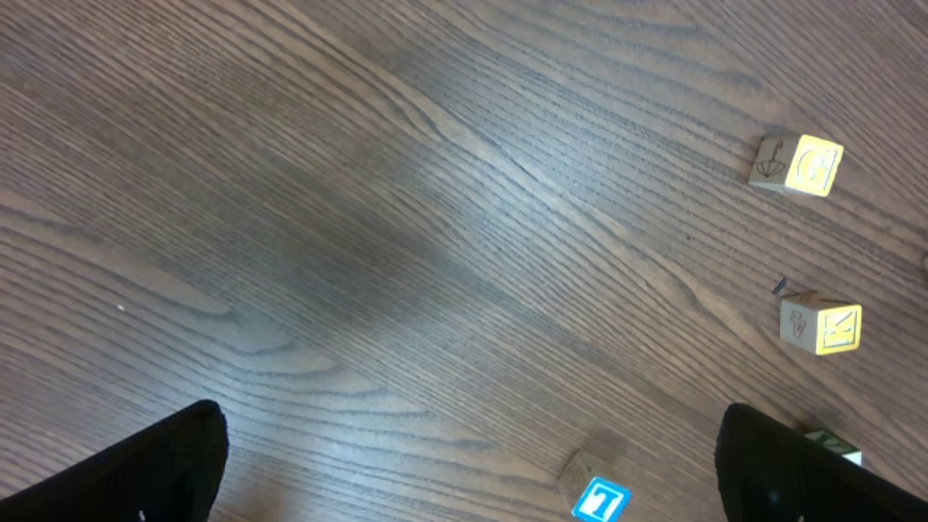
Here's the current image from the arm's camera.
Suppose the pale yellow block at x=819, y=321 stays put and the blue block at x=603, y=499 is blown away from it. Would the blue block at x=603, y=499 drift to the right in the photo?
Answer:
no
Cutting away the image from the top down, is the blue block at x=603, y=499 gone before the pale yellow block at x=819, y=321?
Answer:
no
Suppose a detector swapped the horizontal pixel positions of the pale yellow block at x=819, y=321 and the blue block at x=603, y=499, with x growing rightward. Would the x-value it gives the blue block at x=603, y=499 be too small or too large?
Answer:
too large
